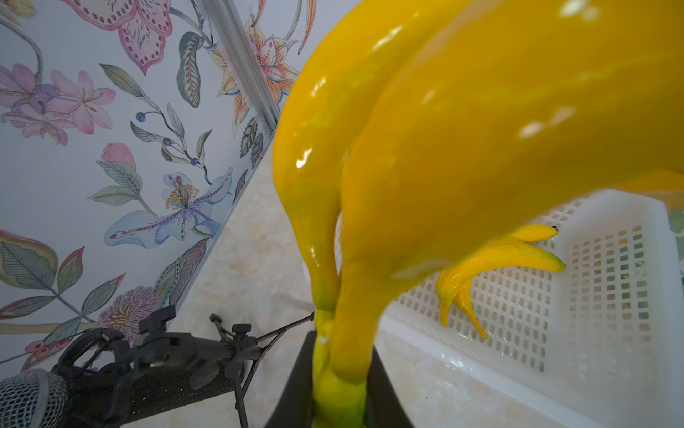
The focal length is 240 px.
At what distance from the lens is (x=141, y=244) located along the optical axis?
373 millimetres

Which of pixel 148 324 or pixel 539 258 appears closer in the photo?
pixel 148 324

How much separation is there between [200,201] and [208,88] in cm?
19.4

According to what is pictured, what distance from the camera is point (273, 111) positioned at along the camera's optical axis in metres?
0.564

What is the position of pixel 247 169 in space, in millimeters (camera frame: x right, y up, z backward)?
(-214, 85, -563)

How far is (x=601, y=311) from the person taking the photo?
27.2 centimetres

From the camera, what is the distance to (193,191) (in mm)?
441

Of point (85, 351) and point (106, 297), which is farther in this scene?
point (106, 297)

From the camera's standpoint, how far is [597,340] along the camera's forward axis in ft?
0.938

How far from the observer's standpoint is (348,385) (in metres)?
0.067

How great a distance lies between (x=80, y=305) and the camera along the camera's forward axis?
1.024 ft

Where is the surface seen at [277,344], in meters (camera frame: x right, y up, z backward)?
(-0.088, -0.184, -0.345)

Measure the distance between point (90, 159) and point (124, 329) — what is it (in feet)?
0.797

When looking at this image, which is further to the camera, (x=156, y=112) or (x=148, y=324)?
(x=156, y=112)

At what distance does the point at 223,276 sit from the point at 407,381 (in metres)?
0.316

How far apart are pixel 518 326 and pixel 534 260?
84mm

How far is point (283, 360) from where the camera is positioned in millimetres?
335
